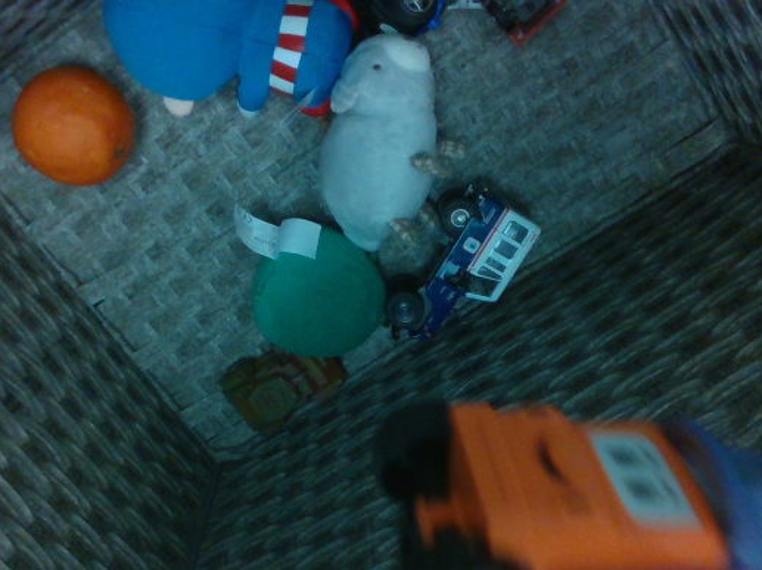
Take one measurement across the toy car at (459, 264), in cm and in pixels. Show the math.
Actual size ≈ 10.8 cm
Endpoints: (415, 337), (498, 201)
Apparent size = √((498 − 415)² + (337 − 201)²) = 159 px
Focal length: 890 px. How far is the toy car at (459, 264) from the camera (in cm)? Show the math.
Distance from the camera = focal length × actual size ÷ apparent size = 890 × 10.8 ÷ 159 = 60.5 cm
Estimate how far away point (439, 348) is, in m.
0.619
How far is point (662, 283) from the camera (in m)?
0.521
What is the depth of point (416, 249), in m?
0.621
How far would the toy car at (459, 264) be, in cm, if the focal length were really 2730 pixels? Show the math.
Distance from the camera = focal length × actual size ÷ apparent size = 2730 × 10.8 ÷ 159 = 185.4 cm
